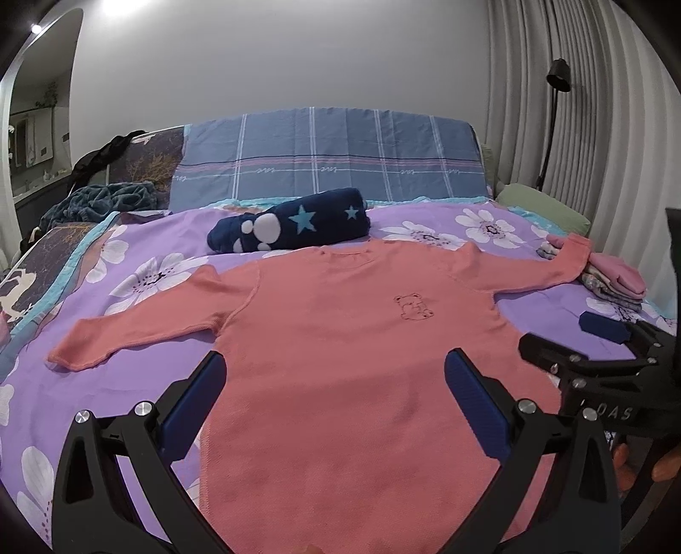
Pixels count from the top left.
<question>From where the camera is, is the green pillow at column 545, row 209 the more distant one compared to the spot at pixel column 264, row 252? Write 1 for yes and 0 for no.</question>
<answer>1</answer>
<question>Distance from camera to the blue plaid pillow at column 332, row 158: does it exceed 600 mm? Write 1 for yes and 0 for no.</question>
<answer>1</answer>
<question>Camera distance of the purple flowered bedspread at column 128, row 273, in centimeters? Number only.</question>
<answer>44.7</answer>
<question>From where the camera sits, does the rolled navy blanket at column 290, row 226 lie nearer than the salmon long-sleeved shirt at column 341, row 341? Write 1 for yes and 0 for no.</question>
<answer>0</answer>
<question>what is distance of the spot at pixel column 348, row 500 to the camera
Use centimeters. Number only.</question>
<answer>14.3</answer>
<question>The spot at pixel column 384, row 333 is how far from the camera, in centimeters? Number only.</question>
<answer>30.7</answer>
